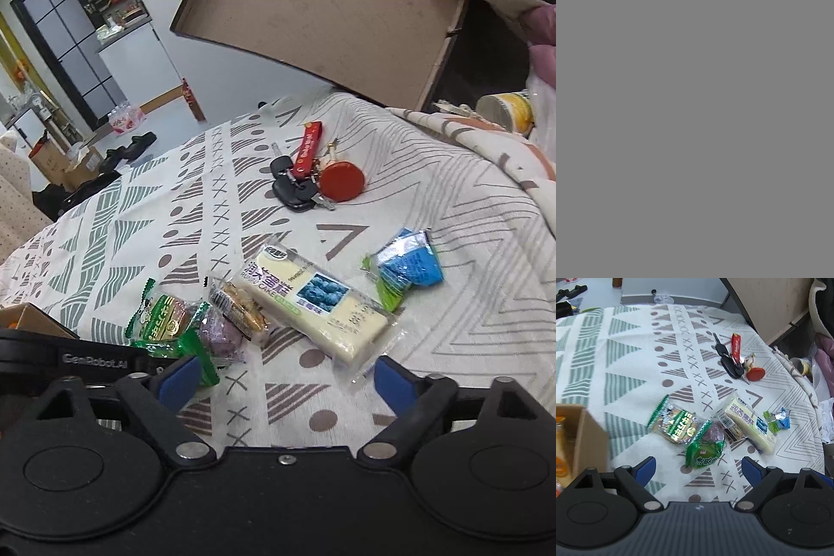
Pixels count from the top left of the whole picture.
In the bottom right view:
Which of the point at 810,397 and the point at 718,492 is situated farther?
the point at 810,397

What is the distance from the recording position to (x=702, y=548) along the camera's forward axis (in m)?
0.037

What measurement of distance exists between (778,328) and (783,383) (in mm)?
240

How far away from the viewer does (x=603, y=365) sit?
0.252 metres

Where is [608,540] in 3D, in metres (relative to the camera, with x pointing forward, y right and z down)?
(0.035, -0.029, 0.041)

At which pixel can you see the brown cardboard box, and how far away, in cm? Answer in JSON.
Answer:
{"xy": [592, 436], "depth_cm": 13.8}

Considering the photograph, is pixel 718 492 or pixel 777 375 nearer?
pixel 718 492

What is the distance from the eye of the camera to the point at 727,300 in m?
1.174

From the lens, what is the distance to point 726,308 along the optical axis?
1217mm

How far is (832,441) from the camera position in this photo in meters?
0.388

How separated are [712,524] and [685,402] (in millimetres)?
224

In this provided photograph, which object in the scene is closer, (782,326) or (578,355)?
(578,355)

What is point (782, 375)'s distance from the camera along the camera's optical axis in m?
0.319

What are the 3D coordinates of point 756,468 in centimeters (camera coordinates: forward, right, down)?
(10.7, 4.5, 3.8)

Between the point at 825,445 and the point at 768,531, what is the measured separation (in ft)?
1.733

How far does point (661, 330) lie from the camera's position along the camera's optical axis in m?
0.315

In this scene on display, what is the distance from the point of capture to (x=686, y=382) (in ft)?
0.892

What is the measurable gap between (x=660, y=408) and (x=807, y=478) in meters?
0.210
